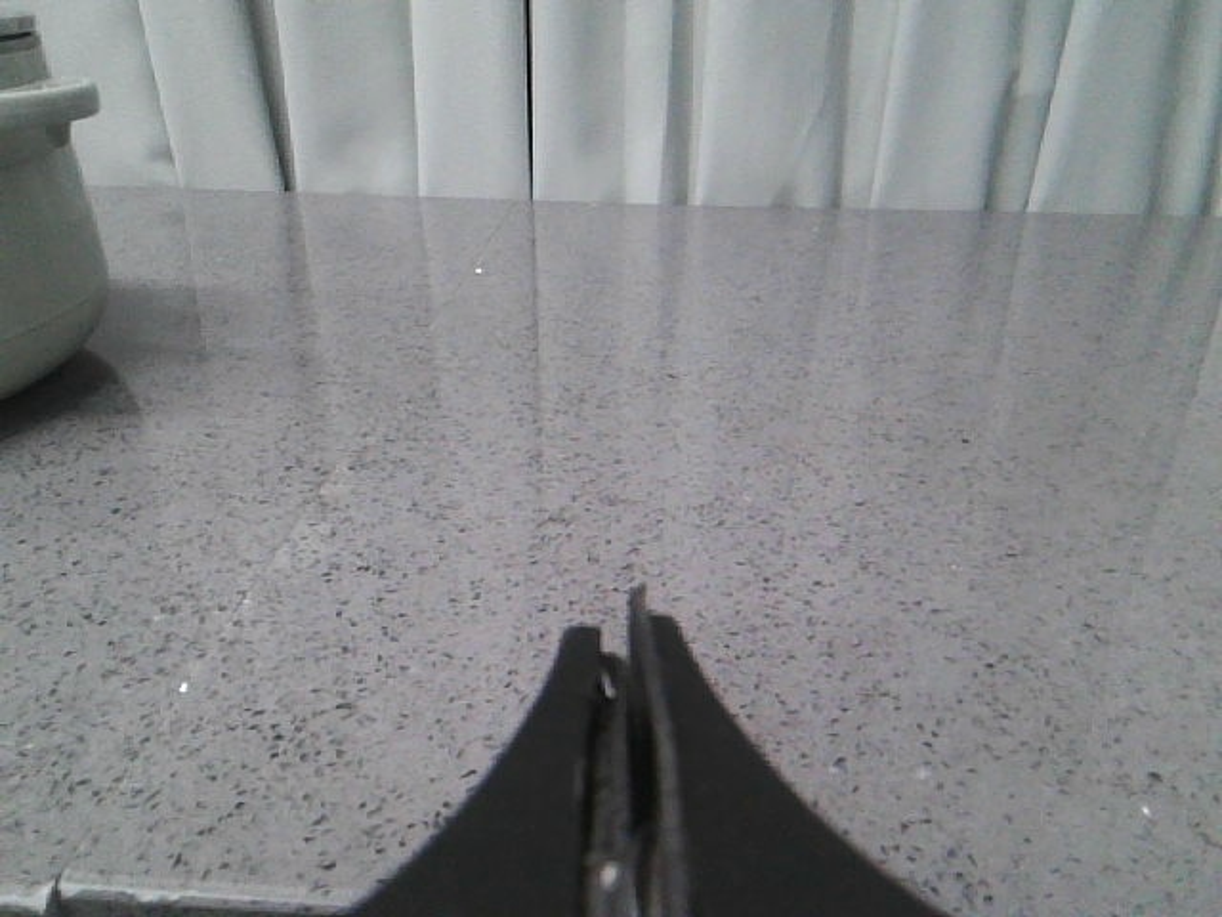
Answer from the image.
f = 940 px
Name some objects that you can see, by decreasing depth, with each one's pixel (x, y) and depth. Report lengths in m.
white curtain: [1087, 106], 0.700 m
gray round pot: [52, 262], 0.368 m

